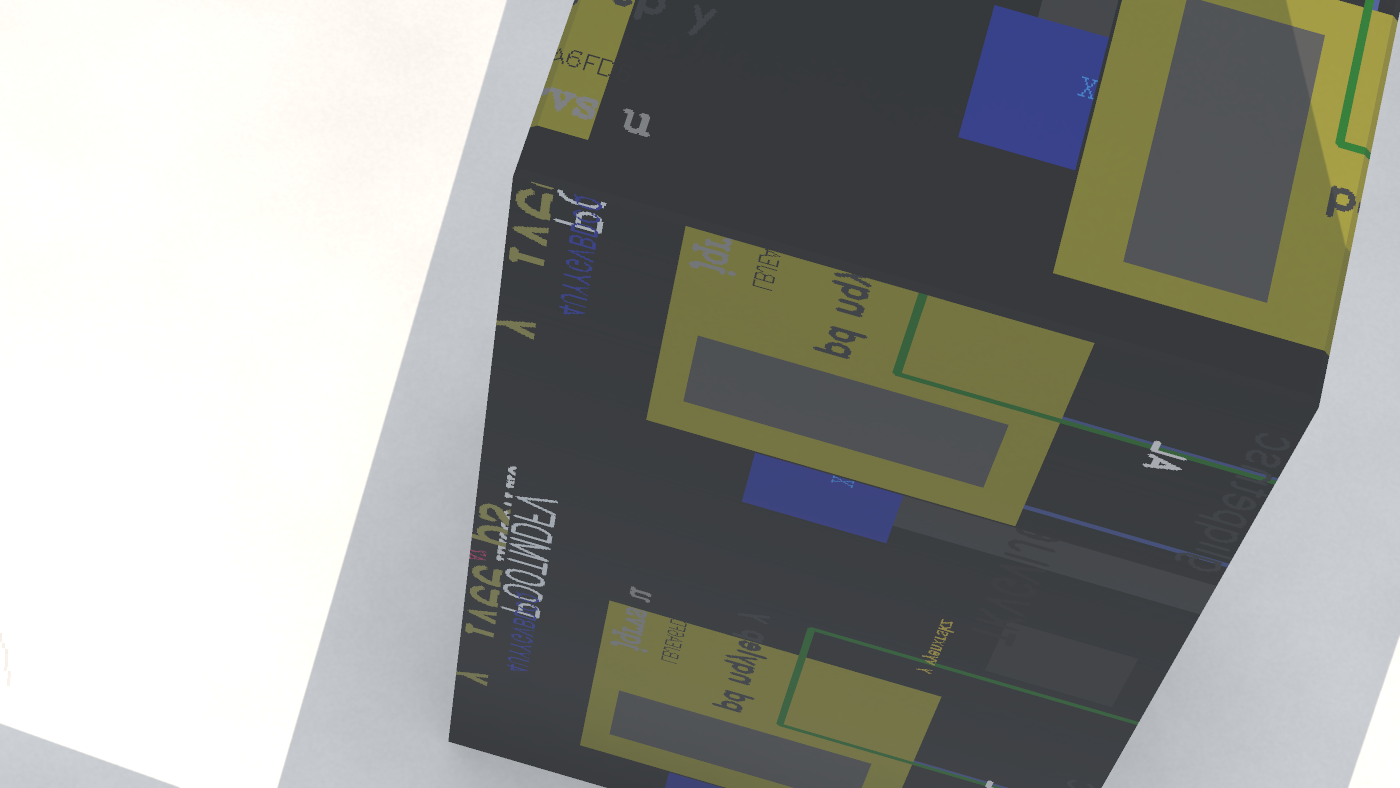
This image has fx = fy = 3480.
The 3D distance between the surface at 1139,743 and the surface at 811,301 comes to 17.4 cm.
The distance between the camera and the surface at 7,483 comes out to 54.0 cm.
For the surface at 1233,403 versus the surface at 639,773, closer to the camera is the surface at 1233,403.
